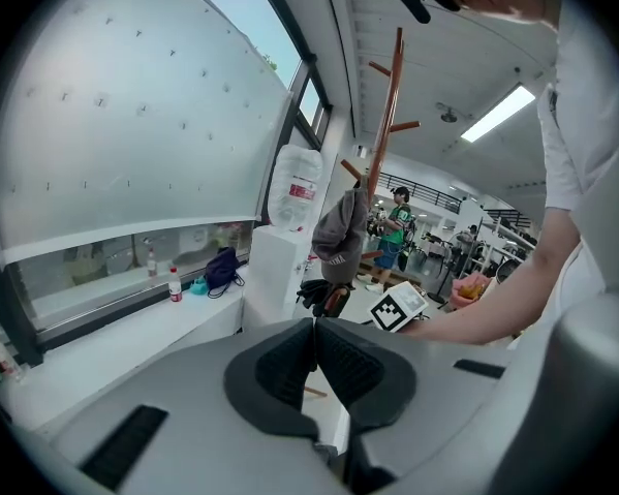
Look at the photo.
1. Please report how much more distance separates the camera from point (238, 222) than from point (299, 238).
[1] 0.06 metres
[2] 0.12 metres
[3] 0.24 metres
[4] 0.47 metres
4
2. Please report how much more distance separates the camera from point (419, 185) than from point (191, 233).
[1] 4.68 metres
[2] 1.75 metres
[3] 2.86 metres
3
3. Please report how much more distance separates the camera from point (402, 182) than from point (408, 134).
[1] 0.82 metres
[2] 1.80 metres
2
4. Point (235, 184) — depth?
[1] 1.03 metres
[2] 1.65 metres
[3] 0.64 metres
1
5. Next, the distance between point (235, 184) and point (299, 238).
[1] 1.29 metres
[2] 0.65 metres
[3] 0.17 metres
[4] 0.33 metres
2
